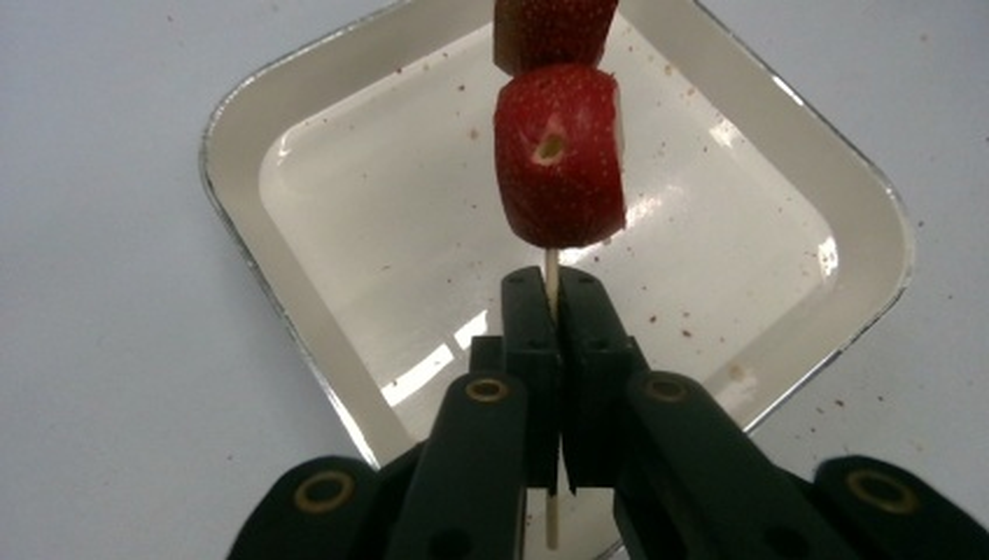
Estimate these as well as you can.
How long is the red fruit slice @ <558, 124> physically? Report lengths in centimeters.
2.9
